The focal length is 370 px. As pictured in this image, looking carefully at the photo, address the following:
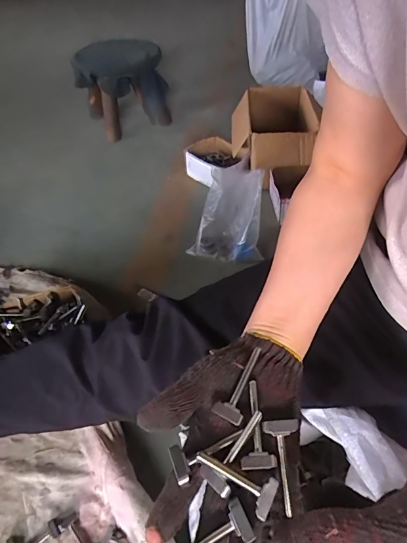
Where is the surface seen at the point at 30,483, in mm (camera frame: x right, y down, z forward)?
(-244, 299, 560)

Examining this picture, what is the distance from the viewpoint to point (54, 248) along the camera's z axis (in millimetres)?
874

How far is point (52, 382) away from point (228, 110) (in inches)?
47.02

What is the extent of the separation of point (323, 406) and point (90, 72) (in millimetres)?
1129

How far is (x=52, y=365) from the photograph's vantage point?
1.632ft

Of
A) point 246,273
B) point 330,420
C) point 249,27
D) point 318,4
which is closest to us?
point 318,4

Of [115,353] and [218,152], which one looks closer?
[115,353]

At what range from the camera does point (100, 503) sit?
536mm

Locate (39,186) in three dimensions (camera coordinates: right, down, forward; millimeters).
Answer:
(-436, -229, 987)

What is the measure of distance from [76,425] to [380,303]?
1.348ft

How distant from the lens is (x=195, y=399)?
0.990 ft

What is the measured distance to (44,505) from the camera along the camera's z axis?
54.1cm

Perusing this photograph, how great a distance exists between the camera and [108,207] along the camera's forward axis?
1080mm

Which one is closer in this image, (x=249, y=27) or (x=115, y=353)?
(x=115, y=353)

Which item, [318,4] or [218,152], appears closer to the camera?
[318,4]

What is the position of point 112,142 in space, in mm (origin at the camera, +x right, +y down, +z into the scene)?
(-300, -427, 1205)

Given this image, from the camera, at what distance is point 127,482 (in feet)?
1.714

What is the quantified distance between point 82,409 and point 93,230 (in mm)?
533

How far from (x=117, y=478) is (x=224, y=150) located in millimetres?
861

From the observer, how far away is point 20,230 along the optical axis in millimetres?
994

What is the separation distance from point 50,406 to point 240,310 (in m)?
0.269

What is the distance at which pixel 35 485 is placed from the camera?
558 millimetres

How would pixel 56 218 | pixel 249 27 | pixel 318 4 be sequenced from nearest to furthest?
pixel 318 4 → pixel 56 218 → pixel 249 27
